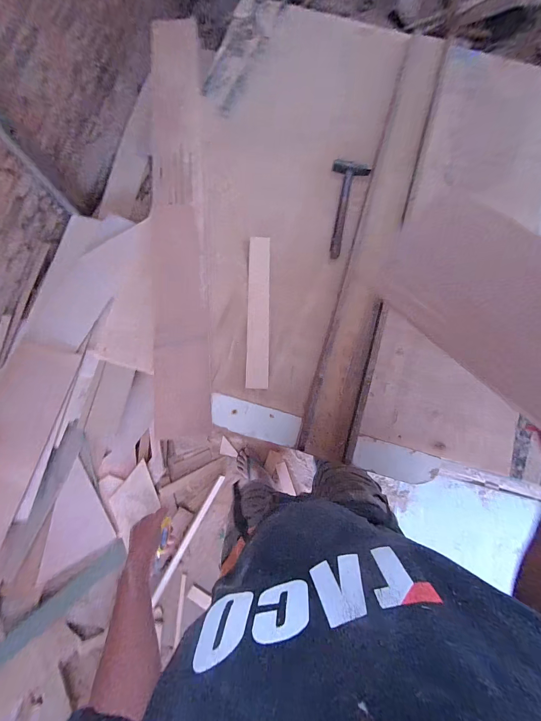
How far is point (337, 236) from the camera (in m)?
0.74
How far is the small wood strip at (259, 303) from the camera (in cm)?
69.9
